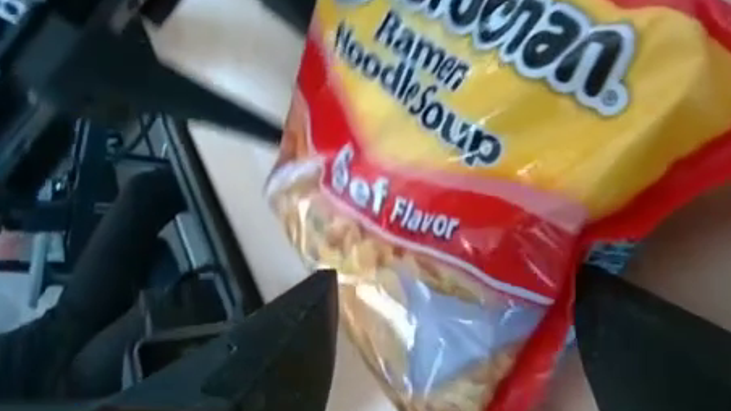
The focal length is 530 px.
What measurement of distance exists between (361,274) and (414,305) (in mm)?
17

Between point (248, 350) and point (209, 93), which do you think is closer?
point (248, 350)

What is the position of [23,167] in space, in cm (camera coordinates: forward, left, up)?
(19.4, 12.1, 1.4)

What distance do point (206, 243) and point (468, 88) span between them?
0.666 feet

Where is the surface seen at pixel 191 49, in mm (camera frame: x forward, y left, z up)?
(321, 103, 94)

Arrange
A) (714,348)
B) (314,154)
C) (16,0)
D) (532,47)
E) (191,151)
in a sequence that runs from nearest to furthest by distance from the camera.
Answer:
(714,348)
(532,47)
(314,154)
(16,0)
(191,151)

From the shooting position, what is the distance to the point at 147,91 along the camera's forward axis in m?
0.173

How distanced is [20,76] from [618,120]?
174mm

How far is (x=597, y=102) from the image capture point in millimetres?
91

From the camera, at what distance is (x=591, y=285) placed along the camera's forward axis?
0.307ft

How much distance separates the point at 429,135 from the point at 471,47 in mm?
21

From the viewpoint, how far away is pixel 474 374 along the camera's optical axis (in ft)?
0.360

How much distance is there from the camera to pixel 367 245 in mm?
126

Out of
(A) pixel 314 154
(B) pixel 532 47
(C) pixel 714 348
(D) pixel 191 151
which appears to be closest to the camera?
(C) pixel 714 348

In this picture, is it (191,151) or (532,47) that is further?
(191,151)

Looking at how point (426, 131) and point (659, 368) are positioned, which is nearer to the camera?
point (659, 368)

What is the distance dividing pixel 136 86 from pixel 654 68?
0.493 ft

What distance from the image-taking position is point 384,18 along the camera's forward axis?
12.6cm

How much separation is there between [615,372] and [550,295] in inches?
0.71

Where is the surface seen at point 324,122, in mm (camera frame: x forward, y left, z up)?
(139, 10, 22)

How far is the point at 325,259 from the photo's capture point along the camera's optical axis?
0.450 feet

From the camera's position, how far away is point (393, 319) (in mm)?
121

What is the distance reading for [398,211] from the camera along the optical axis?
0.388 feet
